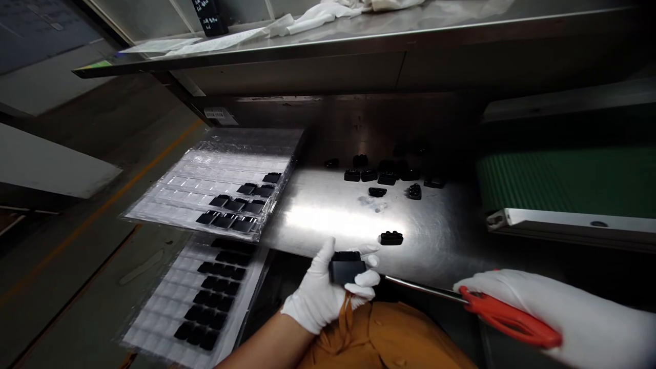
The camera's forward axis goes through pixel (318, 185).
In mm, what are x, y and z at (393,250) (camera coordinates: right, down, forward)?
(191, 219, 416)

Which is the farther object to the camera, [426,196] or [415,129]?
[415,129]

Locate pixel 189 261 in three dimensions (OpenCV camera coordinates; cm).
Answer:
(-62.9, 49.1, 79.5)

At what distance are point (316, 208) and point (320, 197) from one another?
5.0cm

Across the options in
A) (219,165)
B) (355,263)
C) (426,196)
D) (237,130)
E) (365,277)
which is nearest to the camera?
(365,277)

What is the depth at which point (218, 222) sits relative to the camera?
43.3cm

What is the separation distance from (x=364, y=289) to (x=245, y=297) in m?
0.713

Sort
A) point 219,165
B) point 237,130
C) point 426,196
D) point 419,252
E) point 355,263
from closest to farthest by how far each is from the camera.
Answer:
point 355,263 < point 419,252 < point 426,196 < point 219,165 < point 237,130

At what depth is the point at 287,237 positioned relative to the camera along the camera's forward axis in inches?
18.76

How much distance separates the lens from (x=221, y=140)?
67.2cm

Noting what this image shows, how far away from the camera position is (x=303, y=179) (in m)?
0.608

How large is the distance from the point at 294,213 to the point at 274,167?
207mm

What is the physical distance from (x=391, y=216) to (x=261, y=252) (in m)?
0.604

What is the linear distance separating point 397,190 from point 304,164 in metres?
0.372

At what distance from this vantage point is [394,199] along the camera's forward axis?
1.634 feet

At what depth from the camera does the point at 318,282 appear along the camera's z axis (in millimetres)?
219

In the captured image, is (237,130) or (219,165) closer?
(219,165)

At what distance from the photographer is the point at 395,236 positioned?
40.6 cm

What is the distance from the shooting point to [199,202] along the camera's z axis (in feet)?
1.669

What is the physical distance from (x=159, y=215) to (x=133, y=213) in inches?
4.59

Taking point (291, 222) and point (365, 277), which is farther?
point (291, 222)

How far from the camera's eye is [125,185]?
197.4 centimetres

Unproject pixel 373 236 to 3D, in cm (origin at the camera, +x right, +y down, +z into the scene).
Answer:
(14.8, 18.3, 44.0)
